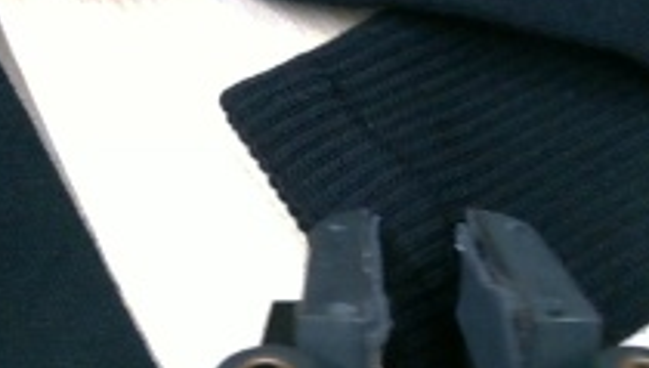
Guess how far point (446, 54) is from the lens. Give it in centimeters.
11.7 centimeters
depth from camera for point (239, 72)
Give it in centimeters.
13.5 centimeters
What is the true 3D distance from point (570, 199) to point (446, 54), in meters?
0.034 meters
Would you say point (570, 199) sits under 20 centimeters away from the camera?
yep
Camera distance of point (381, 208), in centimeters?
10.0 centimeters
